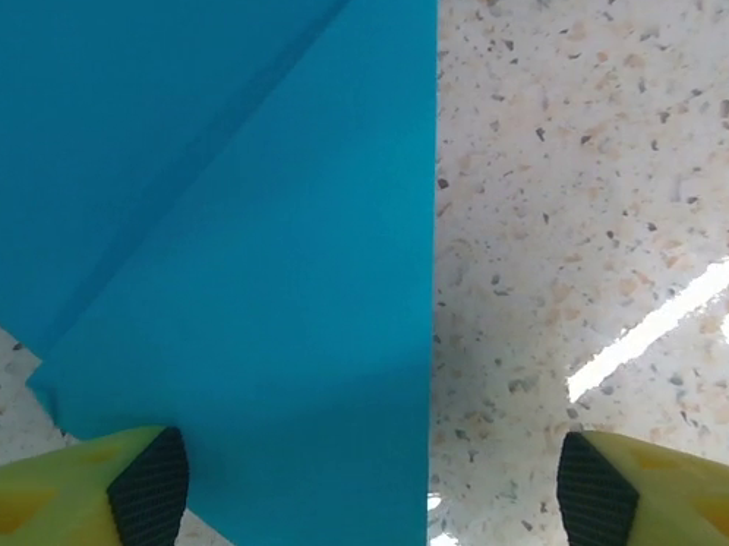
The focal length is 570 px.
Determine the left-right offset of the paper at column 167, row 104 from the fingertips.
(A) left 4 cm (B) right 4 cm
(A)
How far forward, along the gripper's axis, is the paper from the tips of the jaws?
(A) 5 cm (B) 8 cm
(A)
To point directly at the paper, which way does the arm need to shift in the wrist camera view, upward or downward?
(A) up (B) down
(A)
